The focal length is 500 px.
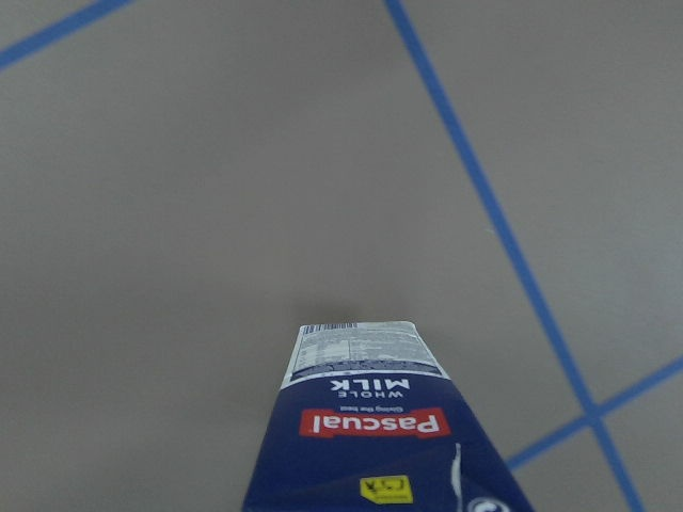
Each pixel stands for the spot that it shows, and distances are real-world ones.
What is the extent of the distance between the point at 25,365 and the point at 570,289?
36.5cm

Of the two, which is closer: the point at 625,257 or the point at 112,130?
the point at 112,130

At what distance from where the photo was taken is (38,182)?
305mm

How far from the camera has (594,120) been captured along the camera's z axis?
339 mm

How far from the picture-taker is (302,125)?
319 millimetres

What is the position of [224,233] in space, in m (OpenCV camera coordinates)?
(-0.075, -0.017, 0.319)

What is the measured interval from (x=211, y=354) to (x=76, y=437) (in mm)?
102

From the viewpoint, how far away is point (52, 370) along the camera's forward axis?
0.32 meters

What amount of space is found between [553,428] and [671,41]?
28.3cm

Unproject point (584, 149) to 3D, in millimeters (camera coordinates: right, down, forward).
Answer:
(166, -75, 340)

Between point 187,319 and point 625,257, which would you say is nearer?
point 187,319

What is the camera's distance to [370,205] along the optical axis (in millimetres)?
328

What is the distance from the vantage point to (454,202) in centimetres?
33.4

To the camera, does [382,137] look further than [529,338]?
No

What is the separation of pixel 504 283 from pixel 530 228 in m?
0.04

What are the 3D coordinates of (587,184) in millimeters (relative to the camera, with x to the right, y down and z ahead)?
(169, -52, 343)

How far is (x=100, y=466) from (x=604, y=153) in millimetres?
398

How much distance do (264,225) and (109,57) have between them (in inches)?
5.45

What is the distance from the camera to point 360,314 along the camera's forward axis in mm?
333

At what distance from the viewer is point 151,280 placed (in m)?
0.32

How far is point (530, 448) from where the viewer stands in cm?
35.5
